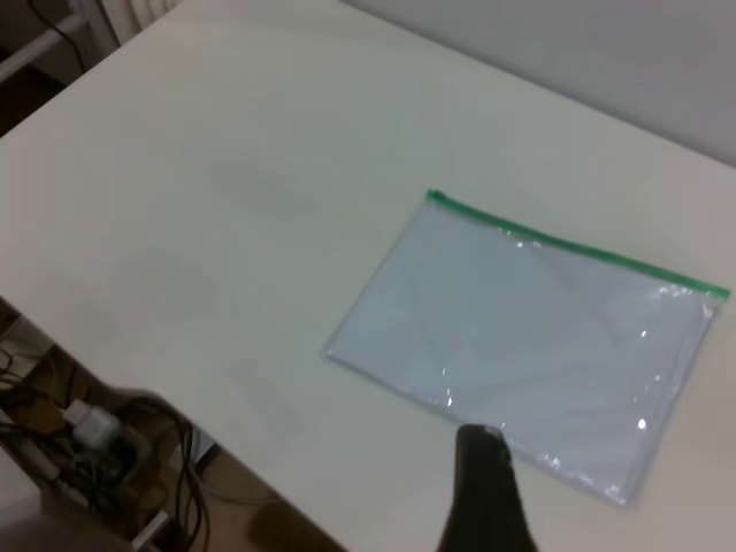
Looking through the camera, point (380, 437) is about 64.7 cm away.
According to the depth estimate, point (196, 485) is 146.5 cm from the camera.
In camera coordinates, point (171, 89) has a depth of 94.7 cm.
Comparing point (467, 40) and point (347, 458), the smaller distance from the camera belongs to point (347, 458).
